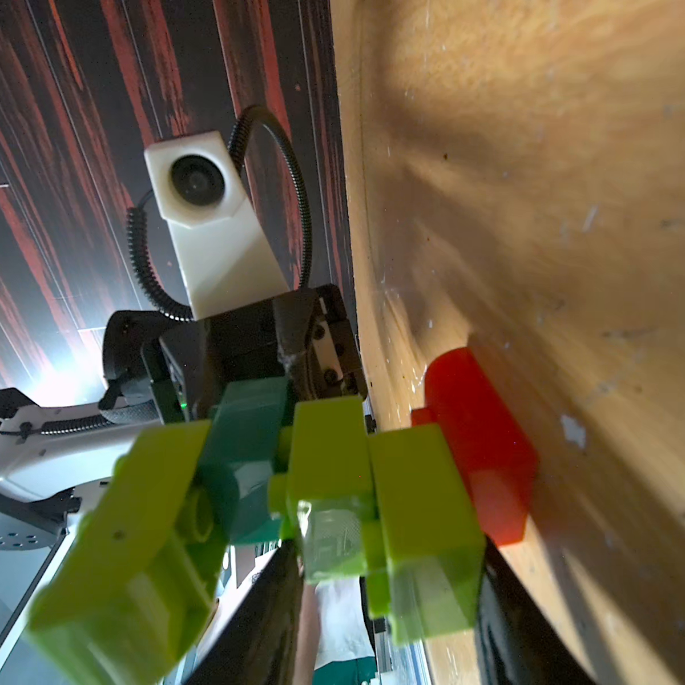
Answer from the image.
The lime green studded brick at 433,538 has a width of 19 mm.
